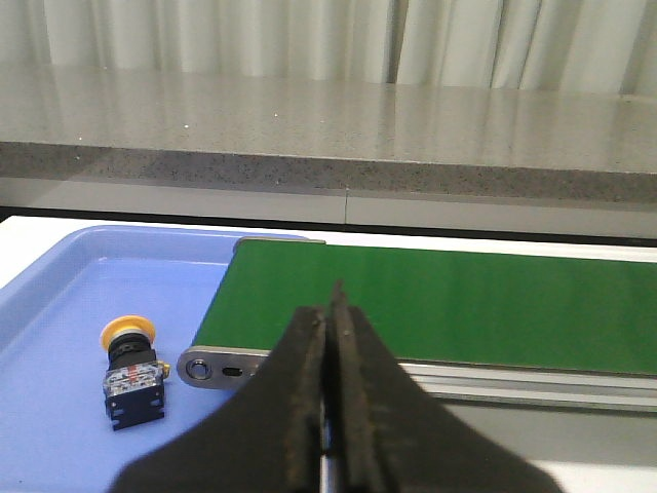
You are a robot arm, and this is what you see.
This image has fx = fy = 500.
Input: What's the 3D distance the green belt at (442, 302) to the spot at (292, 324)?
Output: 27.2 centimeters
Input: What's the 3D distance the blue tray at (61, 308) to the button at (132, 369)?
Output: 14.6 centimeters
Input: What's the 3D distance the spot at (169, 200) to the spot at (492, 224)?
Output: 39.6 centimeters
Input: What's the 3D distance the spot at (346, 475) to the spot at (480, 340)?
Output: 26.9 centimeters
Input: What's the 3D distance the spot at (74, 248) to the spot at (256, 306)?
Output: 24.4 centimeters
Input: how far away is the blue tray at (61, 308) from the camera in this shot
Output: 44.0 centimeters
